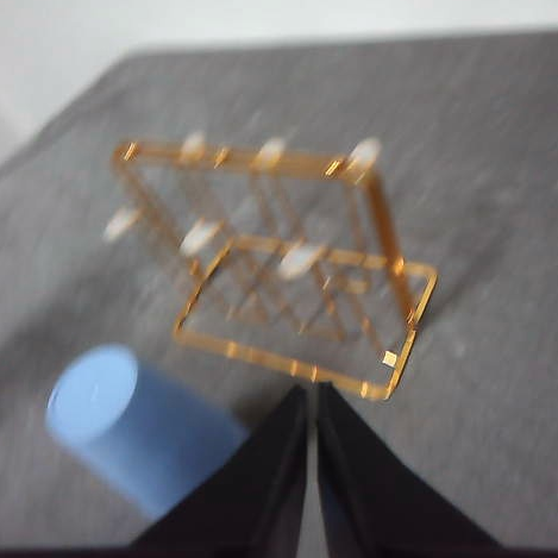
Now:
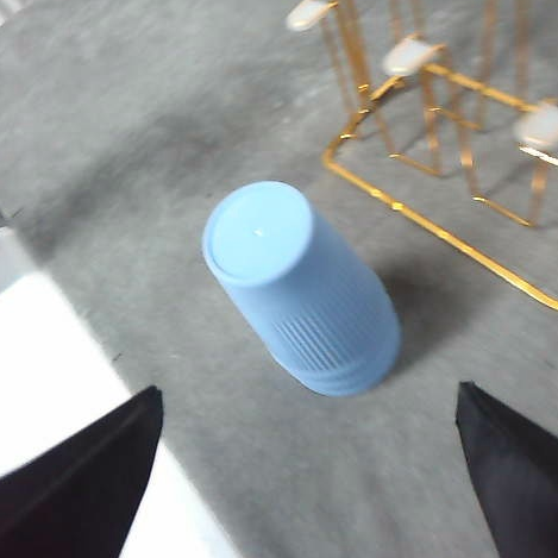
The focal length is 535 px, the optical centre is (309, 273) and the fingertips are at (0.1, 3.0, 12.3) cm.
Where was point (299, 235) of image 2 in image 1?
[130, 383]
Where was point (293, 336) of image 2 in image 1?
[153, 480]
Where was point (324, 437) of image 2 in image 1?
out of view
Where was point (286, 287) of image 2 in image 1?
[126, 430]
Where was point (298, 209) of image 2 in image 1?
[127, 364]
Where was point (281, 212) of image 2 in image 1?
[113, 369]
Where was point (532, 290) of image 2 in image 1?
[358, 388]
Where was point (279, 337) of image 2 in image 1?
[141, 486]
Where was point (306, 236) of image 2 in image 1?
[135, 382]
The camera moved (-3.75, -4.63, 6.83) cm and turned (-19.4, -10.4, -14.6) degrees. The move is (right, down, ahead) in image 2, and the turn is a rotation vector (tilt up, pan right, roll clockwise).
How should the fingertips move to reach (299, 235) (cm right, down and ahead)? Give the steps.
In image 1: (130, 383)
Lens distortion: small
With the camera's turn undone = (130, 383) rotated by (19.4, 10.4, 14.6) degrees = (235, 166)
Parallax in y = 166 - 235 = -69 px
Pixels from centre = 166 - 273 = -107 px
Depth = (focal length * move down - pixels from centre * move ahead) / parallax = (535 * (-4.63) - (-107) * 6.83) / (-69) = (-2477.05 - (-730.81)) / (-69) = -1746.24 / (-69) = 25.3 cm
Right of the camera = (x - centre x) * depth / focal length = (299 - 309) * 25.3 / 535 = -0.5 cm
Down from the camera = (y - centre y) * depth / focal length = (235 - 273) * 25.3 / 535 = -1.8 cm
Offset = (right, down, depth) - fingertips = (-0.5, -1.8, 25.3) - (0.1, 3.0, 12.3) = (-0.6, -4.8, 13.0) cm
Between the fingers? no
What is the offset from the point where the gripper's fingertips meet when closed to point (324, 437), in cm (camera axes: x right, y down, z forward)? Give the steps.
In image 1: out of view, so can't triangulate
Depth by eye: about 34.8 cm
Right of the camera = (x - centre x) * depth / focal length = (324 - 309) * 34.8 / 535 = 1.0 cm
Down from the camera = (y - centre y) * depth / focal length = (437 - 273) * 34.8 / 535 = 10.7 cm
Offset = (right, down, depth) - fingertips = (1.0, 10.7, 34.8) - (0.1, 3.0, 12.3) = (0.9, 7.7, 22.5) cm
Between the fingers? no
